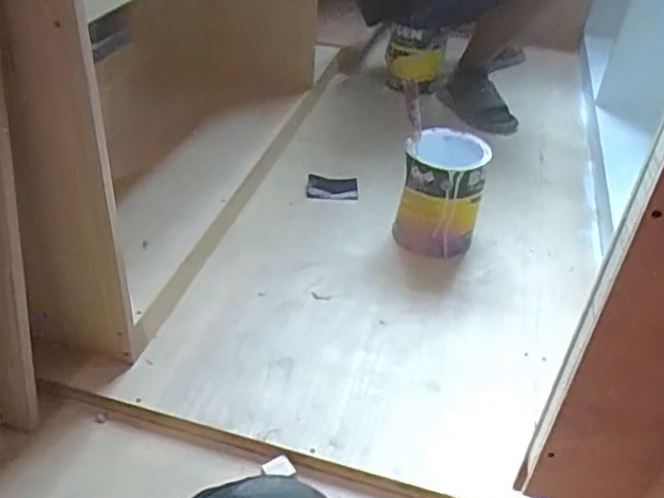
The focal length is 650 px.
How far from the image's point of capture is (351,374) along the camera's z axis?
1022 millimetres

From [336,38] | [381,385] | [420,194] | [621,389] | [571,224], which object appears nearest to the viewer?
[621,389]

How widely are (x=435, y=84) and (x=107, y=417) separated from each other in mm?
1230

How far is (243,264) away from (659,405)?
2.589ft

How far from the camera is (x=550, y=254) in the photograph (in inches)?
48.78

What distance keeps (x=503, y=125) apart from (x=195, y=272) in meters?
0.83

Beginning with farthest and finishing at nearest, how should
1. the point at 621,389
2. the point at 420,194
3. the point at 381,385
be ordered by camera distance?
the point at 420,194 → the point at 381,385 → the point at 621,389

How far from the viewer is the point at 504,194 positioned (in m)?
1.38

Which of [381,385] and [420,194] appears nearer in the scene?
[381,385]

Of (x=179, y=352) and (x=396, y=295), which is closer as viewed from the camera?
(x=179, y=352)

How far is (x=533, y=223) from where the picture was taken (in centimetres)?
130.5

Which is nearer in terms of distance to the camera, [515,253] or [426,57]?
[515,253]

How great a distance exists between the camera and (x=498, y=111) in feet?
5.35

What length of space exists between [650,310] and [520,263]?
0.62 metres

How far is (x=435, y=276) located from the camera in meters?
1.18

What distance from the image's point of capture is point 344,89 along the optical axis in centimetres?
191.0

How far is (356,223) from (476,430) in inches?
20.11

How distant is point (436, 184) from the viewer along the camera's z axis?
3.690ft

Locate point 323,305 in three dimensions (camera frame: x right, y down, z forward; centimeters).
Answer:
(-1.5, 10.0, 115.4)

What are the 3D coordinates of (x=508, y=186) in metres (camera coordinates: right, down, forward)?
(0.375, -0.132, 1.408)

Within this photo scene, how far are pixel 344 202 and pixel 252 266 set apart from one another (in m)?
0.25

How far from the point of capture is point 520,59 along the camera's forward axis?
172.3cm

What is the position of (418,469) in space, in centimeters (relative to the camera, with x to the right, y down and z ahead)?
(11.8, 30.1, 89.5)
